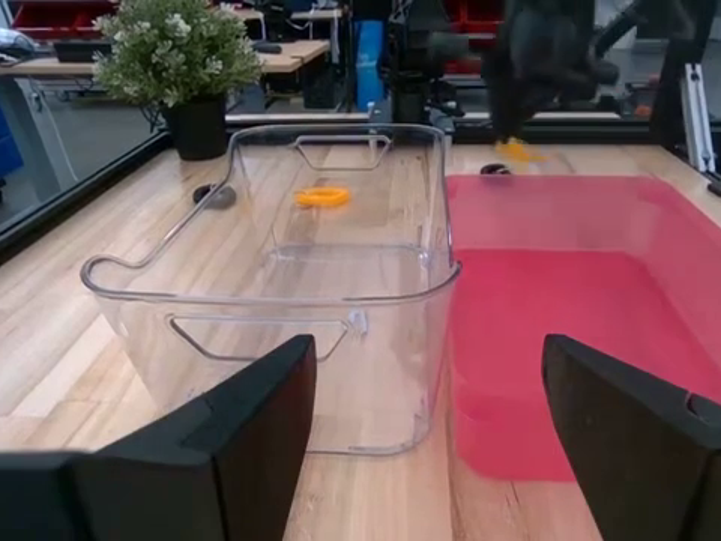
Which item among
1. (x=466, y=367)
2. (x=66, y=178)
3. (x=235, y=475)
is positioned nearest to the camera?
(x=235, y=475)

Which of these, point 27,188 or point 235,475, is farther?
point 27,188

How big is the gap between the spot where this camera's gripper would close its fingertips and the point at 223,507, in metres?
0.059

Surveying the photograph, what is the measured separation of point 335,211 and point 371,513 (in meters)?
0.355

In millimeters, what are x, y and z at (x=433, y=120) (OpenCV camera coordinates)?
(112, -227, 736)

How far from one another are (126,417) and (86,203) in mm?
375

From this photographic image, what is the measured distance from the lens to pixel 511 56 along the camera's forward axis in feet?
1.374

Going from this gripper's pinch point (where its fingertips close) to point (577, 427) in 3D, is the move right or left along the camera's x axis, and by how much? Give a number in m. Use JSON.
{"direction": "right", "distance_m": 0.024}

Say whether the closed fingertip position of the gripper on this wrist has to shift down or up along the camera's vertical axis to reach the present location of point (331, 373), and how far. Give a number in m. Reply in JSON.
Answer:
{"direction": "down", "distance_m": 0.027}

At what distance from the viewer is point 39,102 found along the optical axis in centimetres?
291.4

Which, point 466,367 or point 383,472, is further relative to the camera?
point 466,367

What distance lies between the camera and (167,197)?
58.7 cm

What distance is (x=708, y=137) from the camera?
640mm

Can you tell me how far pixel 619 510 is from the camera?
7.5 centimetres

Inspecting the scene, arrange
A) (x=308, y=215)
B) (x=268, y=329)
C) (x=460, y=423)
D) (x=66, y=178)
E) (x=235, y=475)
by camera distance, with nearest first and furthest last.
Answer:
1. (x=235, y=475)
2. (x=268, y=329)
3. (x=460, y=423)
4. (x=308, y=215)
5. (x=66, y=178)

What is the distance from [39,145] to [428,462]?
3335mm

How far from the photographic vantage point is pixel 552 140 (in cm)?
73.3

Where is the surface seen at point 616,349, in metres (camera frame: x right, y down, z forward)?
(0.176, 0.054, 0.323)

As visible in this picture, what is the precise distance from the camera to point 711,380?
29.1cm

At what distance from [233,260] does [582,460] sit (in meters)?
0.399

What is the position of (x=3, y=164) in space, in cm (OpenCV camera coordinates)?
(-224.2, -66.7, 317.7)

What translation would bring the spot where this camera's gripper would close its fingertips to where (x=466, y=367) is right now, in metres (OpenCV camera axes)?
(0.054, 0.044, 0.208)

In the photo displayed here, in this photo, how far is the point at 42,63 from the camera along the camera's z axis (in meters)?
2.128

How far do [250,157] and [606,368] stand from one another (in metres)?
0.689

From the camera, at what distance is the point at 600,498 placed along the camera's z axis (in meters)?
0.081

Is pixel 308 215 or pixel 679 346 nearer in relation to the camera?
pixel 679 346

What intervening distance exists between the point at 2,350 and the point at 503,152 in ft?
2.050
